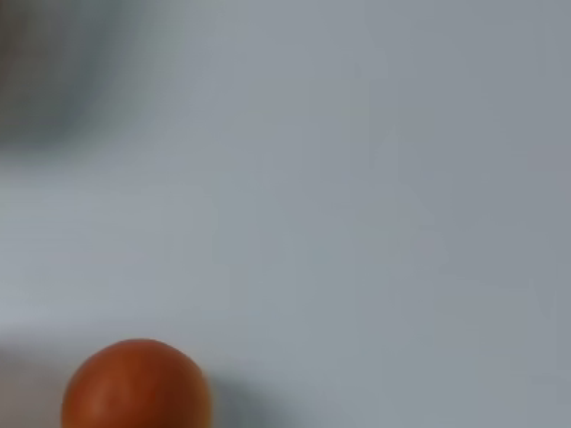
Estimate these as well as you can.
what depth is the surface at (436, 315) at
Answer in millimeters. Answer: 467
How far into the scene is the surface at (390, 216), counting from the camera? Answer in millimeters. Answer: 502
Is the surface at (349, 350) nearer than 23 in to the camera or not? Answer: Yes.
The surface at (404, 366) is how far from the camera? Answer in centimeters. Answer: 44.8
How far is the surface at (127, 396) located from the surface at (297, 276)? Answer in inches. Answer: 5.1
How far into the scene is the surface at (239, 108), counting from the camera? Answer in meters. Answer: 0.543
